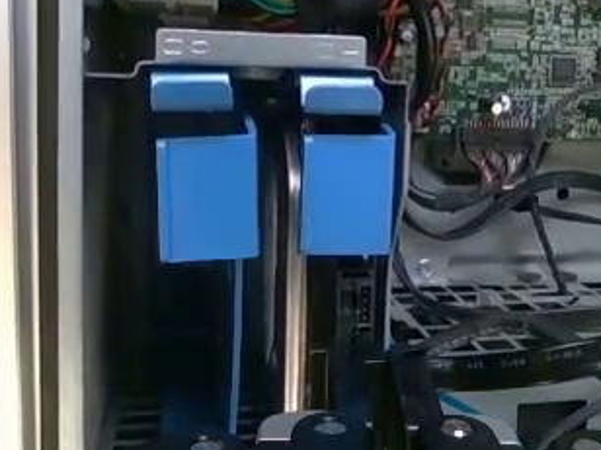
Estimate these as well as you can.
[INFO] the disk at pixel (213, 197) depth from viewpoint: 162 mm
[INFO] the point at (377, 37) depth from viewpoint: 250 mm
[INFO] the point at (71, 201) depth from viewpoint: 145 mm
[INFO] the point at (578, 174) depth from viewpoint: 326 mm
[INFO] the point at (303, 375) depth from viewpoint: 179 mm
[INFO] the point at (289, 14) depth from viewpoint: 235 mm
